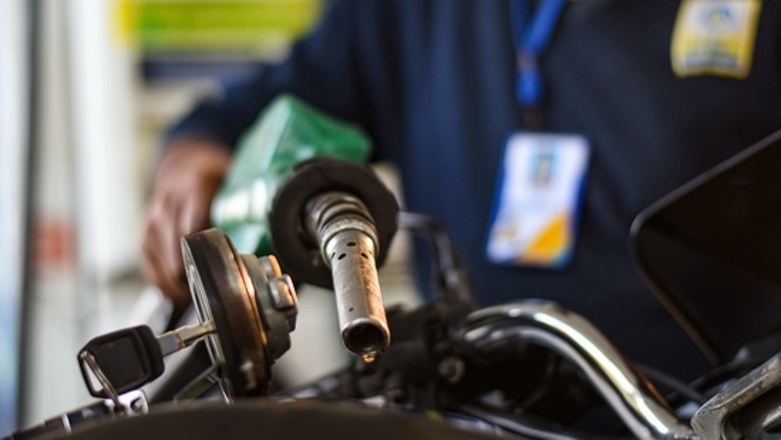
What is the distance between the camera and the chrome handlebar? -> By my estimate, the chrome handlebar is 848 millimetres from the camera.
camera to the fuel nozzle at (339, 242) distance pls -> The camera is separated from the fuel nozzle at (339, 242) by 739 millimetres.
